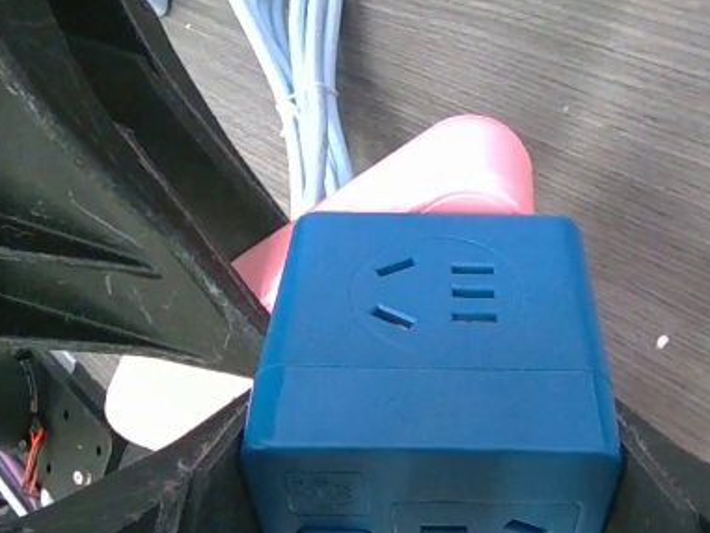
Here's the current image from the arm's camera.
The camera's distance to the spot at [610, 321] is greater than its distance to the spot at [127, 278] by nine centimetres.
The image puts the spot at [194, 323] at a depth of seventeen centimetres.
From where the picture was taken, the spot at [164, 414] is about twenty centimetres away.
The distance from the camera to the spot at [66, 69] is fourteen centimetres.
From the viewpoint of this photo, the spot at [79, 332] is seventeen centimetres away.
